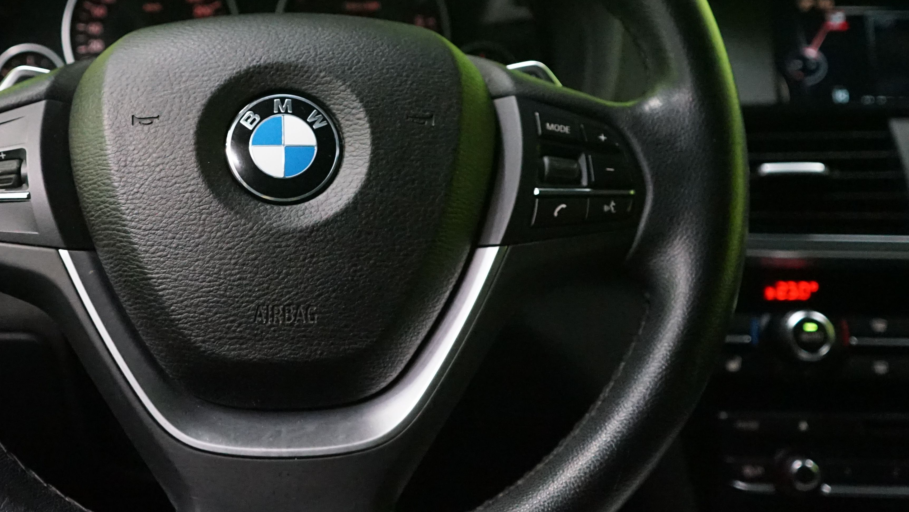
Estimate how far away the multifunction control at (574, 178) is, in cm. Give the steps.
Endpoints: (527, 99), (527, 241)
Physical span ≈ 5.7 cm
Span in the image = 241 − 99 = 142 px
Focal length ≈ 1270 px
Distance = focal length × physical span ÷ span in the image = 1270 × 5.7 ÷ 142 = 51.0 cm
